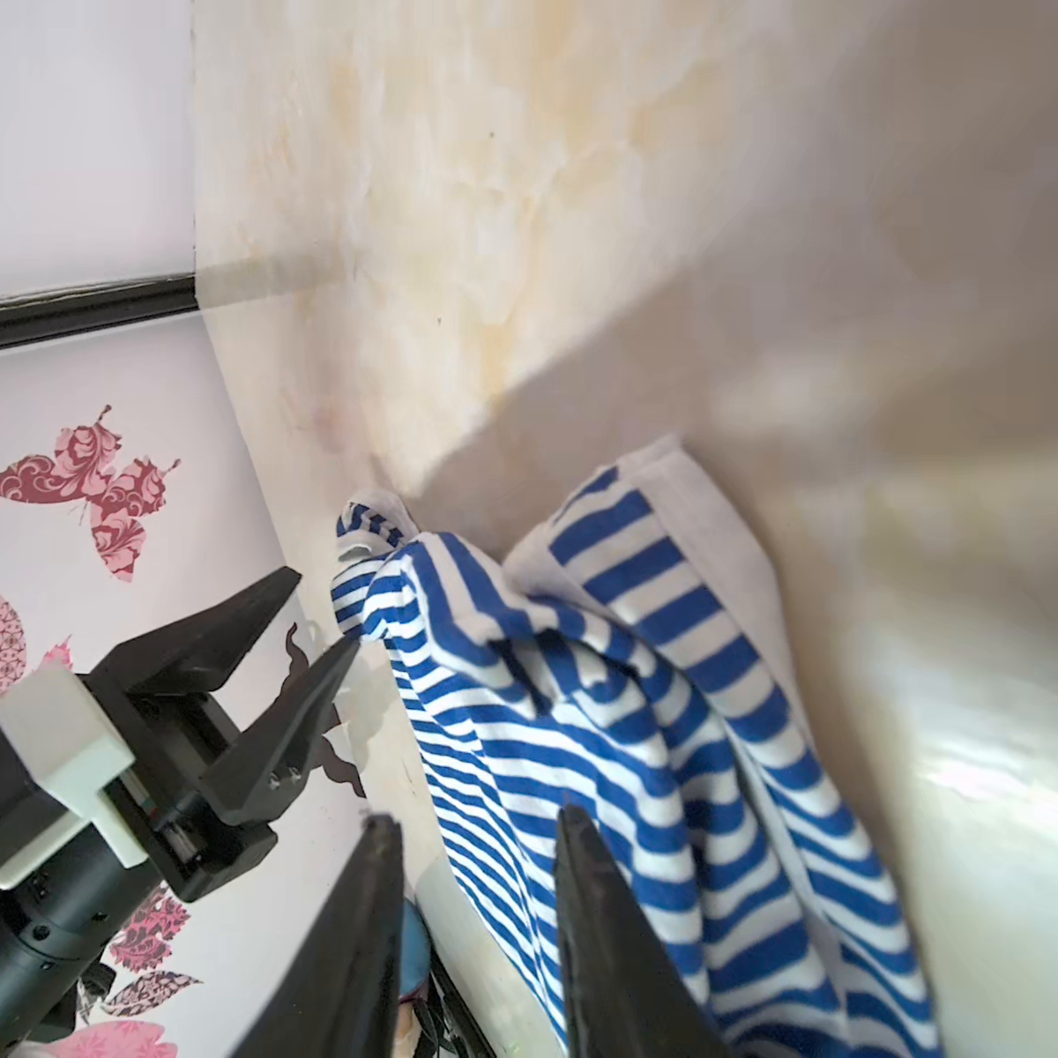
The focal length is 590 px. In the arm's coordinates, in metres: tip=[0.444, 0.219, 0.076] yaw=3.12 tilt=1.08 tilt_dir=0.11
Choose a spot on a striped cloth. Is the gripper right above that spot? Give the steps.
Striped cloth: pixel (590, 666)
Going straight down, the gripper lands at: (608, 761)
Offset right in the picture ≈ -0.007 m
Offset up in the picture ≈ 0.016 m
Picture right, in the arm's axes = (cos(yaw), sin(yaw)) = (cos(3.12), sin(3.12)) = (-1.000, 0.022)
Picture up, in the arm's axes = (-sin(yaw), cos(yaw)) = (-0.022, -1.000)
Move = offset right × picture right + offset up × picture up = -0.007 × (-1.000, 0.022) + 0.016 × (-0.022, -1.000) = (0.007, -0.016) m
Target = tip + move = (0.444, 0.219) + (0.007, -0.016) = (0.451, 0.203) m
Distance to move = √(0.007² + (-0.016)²) = 0.017 m
Lined up (within 0.02 m)? 0.017 < 0.02, so yes
